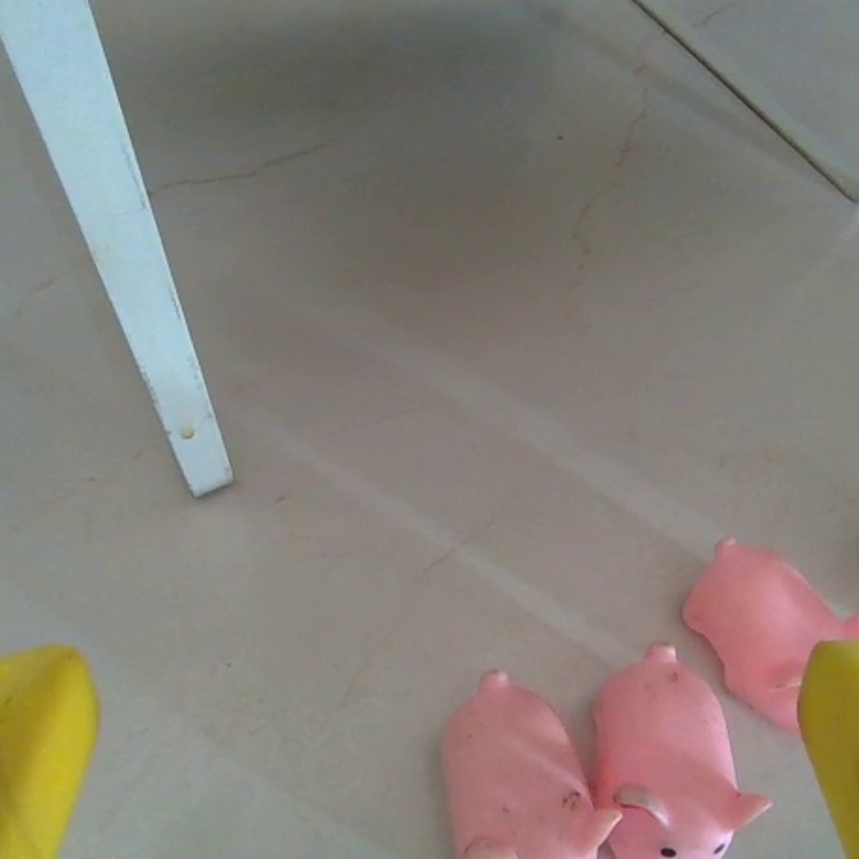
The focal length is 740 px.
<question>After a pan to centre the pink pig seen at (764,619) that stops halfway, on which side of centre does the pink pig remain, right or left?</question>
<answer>Right</answer>
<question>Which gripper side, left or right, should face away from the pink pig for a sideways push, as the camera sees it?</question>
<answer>Left</answer>
